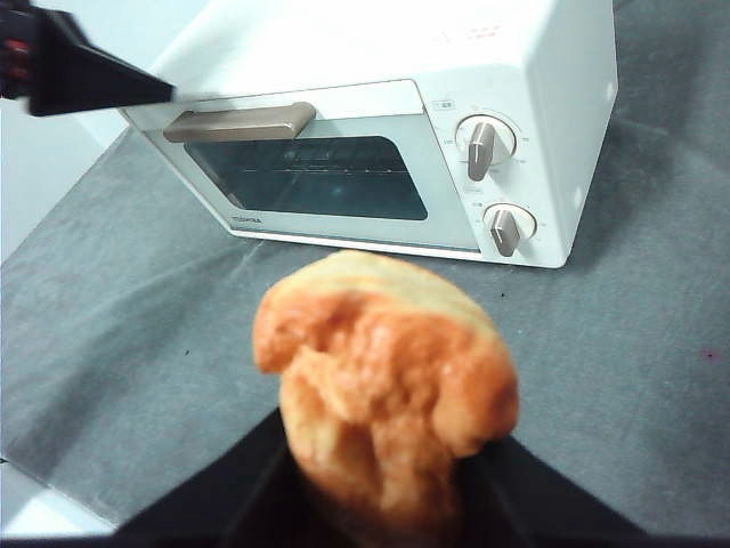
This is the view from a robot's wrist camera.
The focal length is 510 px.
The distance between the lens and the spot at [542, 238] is 0.360m.
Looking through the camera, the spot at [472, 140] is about 0.293m away.
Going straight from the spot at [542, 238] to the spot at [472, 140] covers 0.104m.
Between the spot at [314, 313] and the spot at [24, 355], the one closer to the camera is the spot at [314, 313].
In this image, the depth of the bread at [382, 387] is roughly 0.078m.
